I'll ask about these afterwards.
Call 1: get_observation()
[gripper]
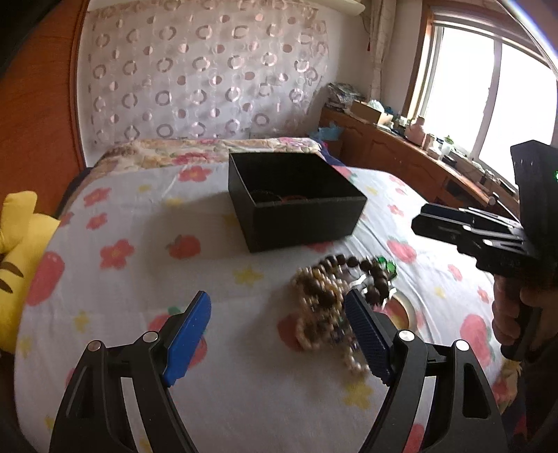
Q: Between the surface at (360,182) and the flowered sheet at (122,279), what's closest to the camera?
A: the flowered sheet at (122,279)
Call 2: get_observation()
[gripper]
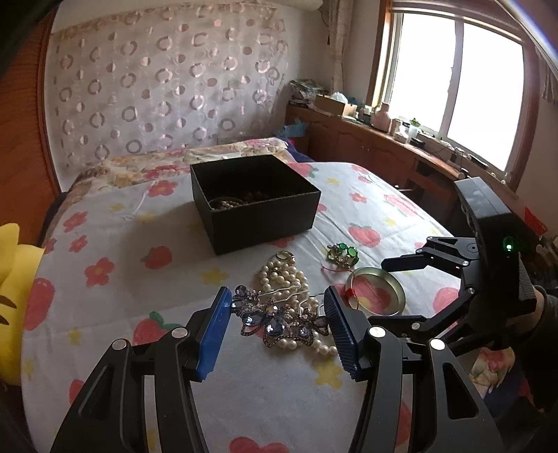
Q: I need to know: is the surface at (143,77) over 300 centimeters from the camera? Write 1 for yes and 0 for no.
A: 0
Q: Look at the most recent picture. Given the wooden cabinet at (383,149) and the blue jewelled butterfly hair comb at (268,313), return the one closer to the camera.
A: the blue jewelled butterfly hair comb
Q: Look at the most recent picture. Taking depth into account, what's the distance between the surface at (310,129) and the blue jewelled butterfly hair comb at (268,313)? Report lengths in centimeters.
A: 202.6 centimeters
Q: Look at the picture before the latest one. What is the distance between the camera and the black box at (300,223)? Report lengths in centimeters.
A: 20.2 centimeters
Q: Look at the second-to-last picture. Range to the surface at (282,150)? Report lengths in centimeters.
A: 120.4 centimeters
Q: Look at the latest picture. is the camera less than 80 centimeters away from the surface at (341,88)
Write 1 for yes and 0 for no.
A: 0
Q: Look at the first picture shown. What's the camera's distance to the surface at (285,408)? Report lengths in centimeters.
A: 10.8 centimeters
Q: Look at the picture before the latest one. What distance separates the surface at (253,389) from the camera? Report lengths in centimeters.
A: 11.6 centimeters
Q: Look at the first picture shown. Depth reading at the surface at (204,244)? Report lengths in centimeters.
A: 20.8 centimeters
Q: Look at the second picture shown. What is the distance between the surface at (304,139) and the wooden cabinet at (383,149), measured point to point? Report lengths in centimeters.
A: 81.3 centimeters
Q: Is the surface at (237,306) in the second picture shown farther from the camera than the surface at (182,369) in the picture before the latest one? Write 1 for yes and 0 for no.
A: 1
